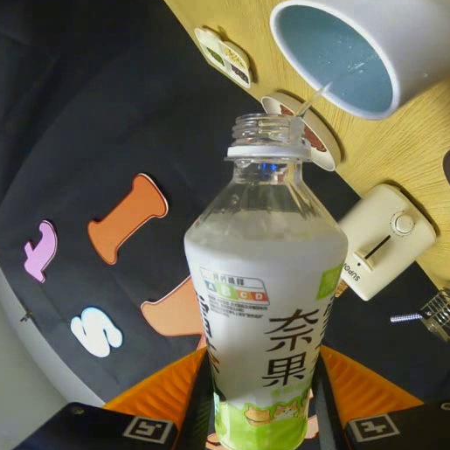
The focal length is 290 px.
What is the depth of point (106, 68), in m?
0.67
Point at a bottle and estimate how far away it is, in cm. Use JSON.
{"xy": [266, 291], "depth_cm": 8.1}
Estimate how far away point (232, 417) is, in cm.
11.2
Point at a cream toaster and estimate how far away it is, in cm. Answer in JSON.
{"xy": [384, 238], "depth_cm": 33.6}
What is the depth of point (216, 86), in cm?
63.2
